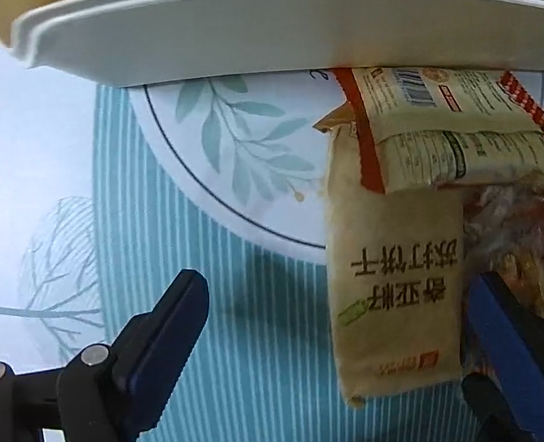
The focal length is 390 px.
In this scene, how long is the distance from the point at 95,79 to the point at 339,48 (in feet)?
0.287

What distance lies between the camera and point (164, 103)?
0.502 feet

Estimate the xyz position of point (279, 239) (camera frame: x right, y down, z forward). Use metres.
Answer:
(0.003, 0.008, 0.161)

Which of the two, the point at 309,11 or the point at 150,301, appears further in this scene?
the point at 150,301

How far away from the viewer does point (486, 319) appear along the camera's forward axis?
9.7cm

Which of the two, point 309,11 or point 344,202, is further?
point 344,202

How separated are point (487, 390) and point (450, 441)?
84mm

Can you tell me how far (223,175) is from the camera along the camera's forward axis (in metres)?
0.157

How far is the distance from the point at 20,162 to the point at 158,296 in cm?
8.8

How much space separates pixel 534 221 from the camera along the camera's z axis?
5.60 inches

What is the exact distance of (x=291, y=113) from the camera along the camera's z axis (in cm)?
15.6

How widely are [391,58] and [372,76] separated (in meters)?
0.011

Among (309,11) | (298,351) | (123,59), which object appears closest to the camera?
(309,11)

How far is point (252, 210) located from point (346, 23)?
8.6cm

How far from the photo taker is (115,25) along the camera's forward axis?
7.8cm

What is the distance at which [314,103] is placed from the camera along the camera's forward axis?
15.6cm

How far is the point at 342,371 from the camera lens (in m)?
0.152

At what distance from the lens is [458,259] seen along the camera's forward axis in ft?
0.481

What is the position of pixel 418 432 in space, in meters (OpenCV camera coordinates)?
(0.071, 0.114, 0.175)

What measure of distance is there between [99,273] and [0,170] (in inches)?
2.71

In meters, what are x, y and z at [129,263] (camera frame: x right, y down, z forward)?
(-0.061, 0.019, 0.159)

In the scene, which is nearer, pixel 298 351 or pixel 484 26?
pixel 484 26

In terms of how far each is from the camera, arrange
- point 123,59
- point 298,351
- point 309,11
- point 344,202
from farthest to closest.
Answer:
point 298,351 > point 344,202 > point 123,59 > point 309,11
